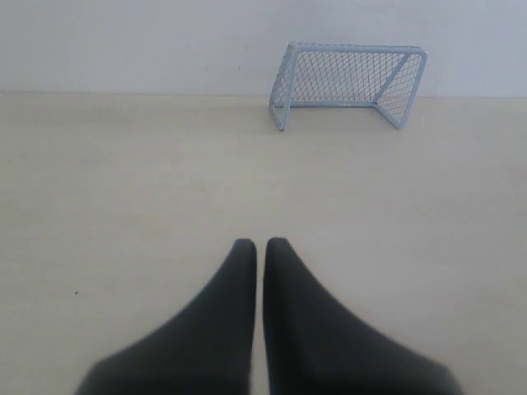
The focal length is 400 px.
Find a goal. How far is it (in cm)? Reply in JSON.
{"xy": [351, 81], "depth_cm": 67.6}
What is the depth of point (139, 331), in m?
0.301
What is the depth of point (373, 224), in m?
0.430
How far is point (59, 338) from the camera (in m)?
0.291
